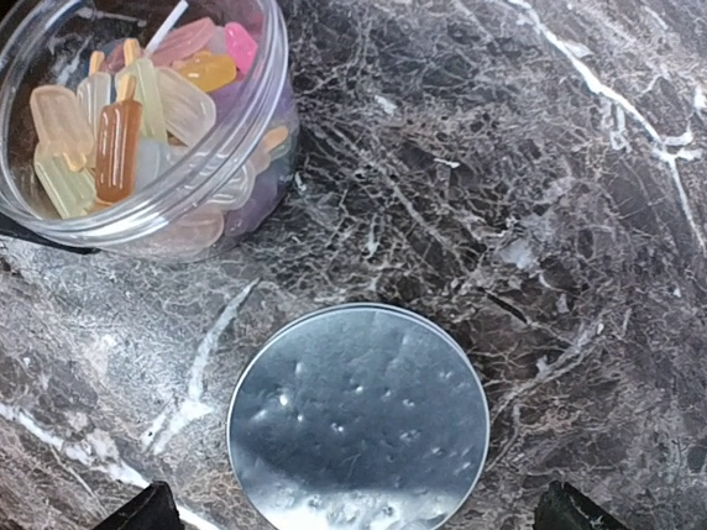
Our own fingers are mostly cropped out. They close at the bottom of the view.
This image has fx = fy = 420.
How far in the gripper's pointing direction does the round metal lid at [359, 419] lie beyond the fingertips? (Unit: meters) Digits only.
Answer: 0.034
